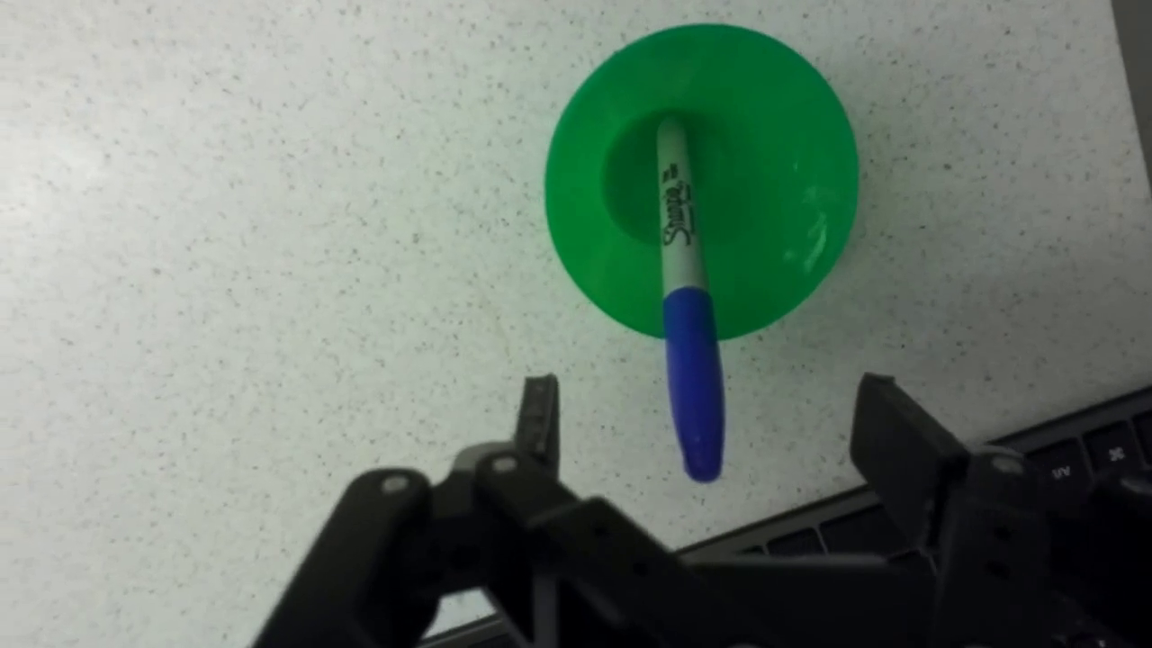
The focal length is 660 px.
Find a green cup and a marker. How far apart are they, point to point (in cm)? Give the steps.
Green cup: pixel (717, 75), depth: about 17.4 cm
Marker: pixel (689, 322), depth: about 16.0 cm
Offset across the image: about 6.6 cm
Depth offset = 17.4 - 16.0 = 1.4 cm
Distance = sqrt(offset across the image^2 + depth offset^2) = sqrt(6.6^2 + 1.4^2) = 6.7 cm
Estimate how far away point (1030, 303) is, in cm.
24.9
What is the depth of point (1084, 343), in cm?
25.3
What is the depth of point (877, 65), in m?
0.229
